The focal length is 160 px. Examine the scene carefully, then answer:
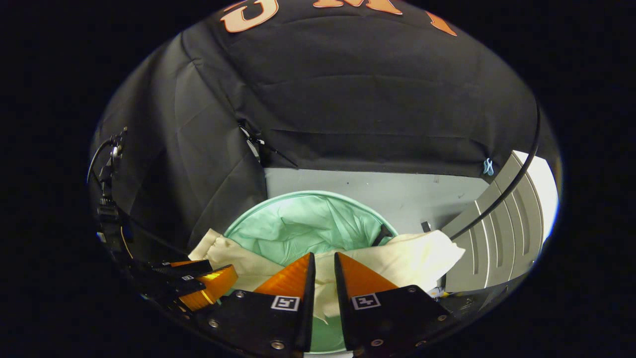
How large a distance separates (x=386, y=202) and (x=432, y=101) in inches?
26.17

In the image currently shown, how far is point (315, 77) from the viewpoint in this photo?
0.55 meters

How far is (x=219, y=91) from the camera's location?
1.953ft

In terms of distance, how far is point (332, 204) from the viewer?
34.0 cm

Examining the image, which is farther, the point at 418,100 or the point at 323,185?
the point at 323,185

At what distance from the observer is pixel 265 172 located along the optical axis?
1066 mm

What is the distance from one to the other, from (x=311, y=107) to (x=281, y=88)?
7.44 inches

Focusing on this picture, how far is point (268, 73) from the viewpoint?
1.787ft

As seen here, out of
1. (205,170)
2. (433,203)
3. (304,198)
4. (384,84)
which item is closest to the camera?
(304,198)

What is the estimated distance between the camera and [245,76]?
0.56 metres

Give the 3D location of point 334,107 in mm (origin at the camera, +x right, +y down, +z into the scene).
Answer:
(69, -400, 664)

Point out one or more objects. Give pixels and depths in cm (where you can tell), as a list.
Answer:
- hamper (298, 219): 38.5 cm
- grey cabinet (492, 234)
- clothes (397, 253)
- pale floor (397, 194): 85.2 cm

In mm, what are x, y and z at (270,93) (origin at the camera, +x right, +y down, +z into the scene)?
(-244, -502, 643)

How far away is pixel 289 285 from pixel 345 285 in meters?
0.04

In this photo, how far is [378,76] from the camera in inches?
19.25

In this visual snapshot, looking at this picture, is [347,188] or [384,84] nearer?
[384,84]

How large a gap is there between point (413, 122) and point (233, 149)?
936 mm

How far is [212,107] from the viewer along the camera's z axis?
59.9 cm
